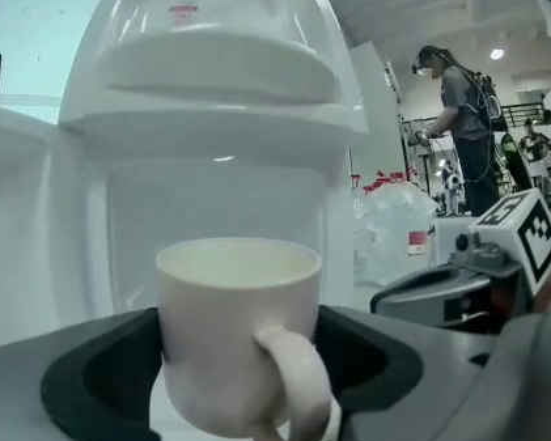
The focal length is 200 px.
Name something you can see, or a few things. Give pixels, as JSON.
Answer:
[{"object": "person", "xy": [461, 128]}]

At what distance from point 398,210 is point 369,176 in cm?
85.5

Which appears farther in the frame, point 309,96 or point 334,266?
point 334,266

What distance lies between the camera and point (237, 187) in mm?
189

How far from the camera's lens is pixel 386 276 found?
0.792 meters

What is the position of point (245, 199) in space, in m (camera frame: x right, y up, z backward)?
(-0.030, 0.021, -0.193)

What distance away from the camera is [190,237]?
0.176 m

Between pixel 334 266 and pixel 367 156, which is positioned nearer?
pixel 334 266

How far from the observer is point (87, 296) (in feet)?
0.410

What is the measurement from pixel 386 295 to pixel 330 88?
0.205m

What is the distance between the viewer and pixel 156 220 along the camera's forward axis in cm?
16.2

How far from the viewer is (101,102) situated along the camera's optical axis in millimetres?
101

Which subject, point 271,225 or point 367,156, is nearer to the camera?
point 271,225

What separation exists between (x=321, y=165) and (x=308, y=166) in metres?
0.017

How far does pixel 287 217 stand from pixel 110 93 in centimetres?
20.1

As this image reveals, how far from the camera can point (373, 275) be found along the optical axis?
2.690 feet

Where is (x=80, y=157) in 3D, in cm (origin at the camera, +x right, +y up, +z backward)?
(-16.9, 5.5, -11.7)

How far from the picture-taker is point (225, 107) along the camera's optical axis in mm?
137
